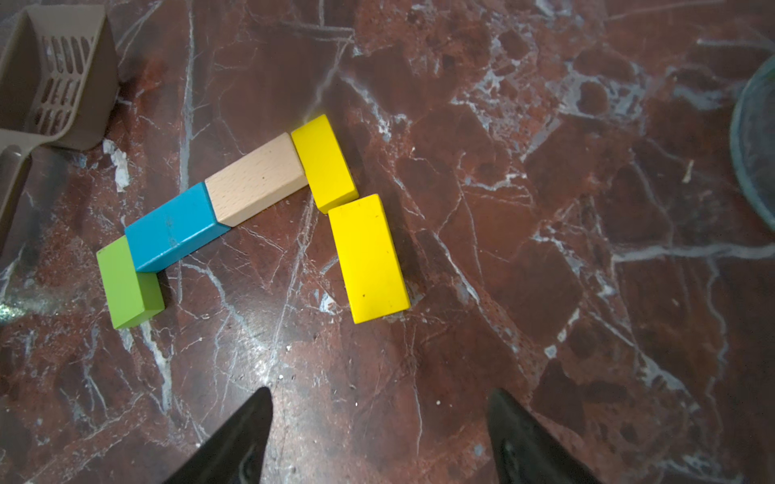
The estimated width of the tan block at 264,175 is 3.2 centimetres.
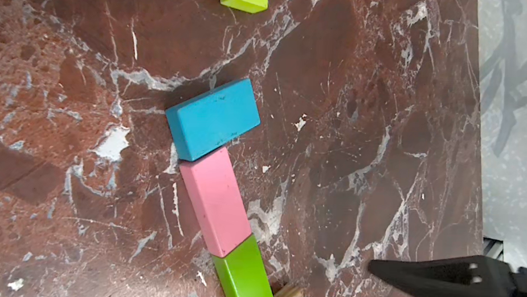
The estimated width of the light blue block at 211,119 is 3.2 centimetres.
